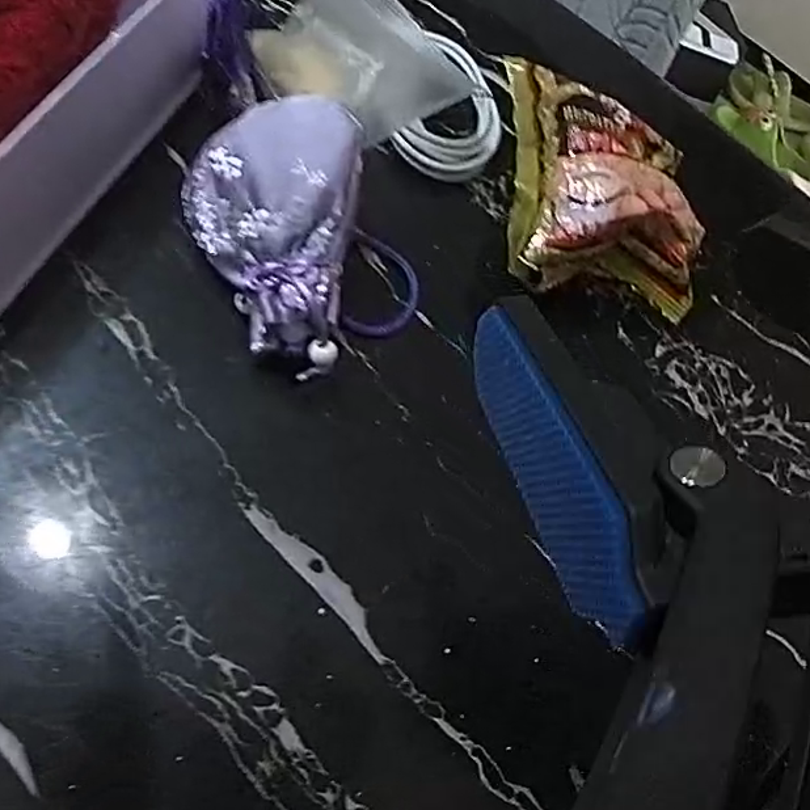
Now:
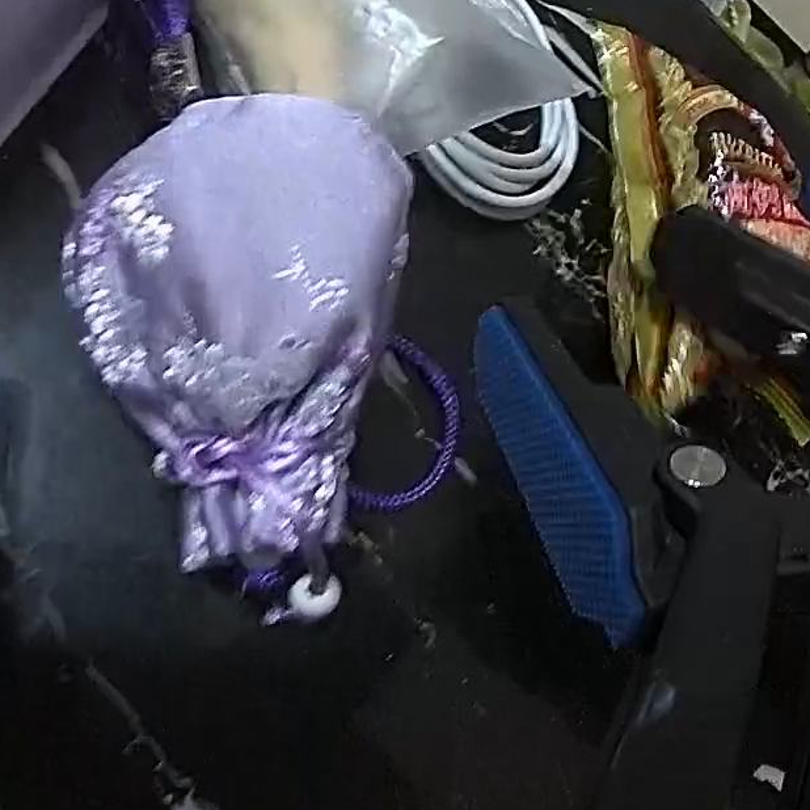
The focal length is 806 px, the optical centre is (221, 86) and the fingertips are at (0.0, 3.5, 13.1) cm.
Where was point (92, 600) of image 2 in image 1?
[198, 383]
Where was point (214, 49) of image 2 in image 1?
[263, 85]
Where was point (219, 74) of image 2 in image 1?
[266, 95]
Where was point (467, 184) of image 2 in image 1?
[420, 157]
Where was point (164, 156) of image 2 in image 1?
[235, 130]
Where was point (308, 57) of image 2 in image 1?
[319, 86]
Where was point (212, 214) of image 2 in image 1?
[260, 152]
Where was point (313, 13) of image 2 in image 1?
[323, 64]
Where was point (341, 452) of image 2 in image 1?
[333, 271]
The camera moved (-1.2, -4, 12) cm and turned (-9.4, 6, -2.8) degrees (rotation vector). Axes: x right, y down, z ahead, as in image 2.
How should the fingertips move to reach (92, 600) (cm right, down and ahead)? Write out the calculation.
In image 1: (198, 383)
Lens distortion: too large to triangulate
Depth ≈ 11.8 cm
Right of the camera ≈ -2.2 cm
Down from the camera ≈ 8.9 cm
Offset = (right, down, depth) - fingertips = (-2.2, 8.9, 11.8) - (0.0, 3.5, 13.1) = (-2.2, 5.4, -1.3) cm
Between the fingers? no
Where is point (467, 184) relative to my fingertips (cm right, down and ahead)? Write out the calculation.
In image 1: (420, 157)
Lens distortion: small
Corrected for the turn = (420, 157) rotated by (9.4, -6, 2.8) degrees = (332, 32)
Disparity in y = 32 - 184 = -152 px
Pixels from centre = 32 - 86 = -54 px
Depth = (focal length * move down - pixels from centre * move ahead) / disparity = (806 * (-4) - (-54) * 12) / (-152) = (-3224 - (-648)) / (-152) = -2576 / (-152) = 16.9 cm
Right of the camera = (x - centre x) * depth / focal length = (467 - 221) * 16.9 / 806 = 5.2 cm
Down from the camera = (y - centre y) * depth / focal length = (184 - 86) * 16.9 / 806 = 2.1 cm
Offset = (right, down, depth) - fingertips = (5.2, 2.1, 16.9) - (0.0, 3.5, 13.1) = (5.2, -1.4, 3.8) cm
Between the fingers? no
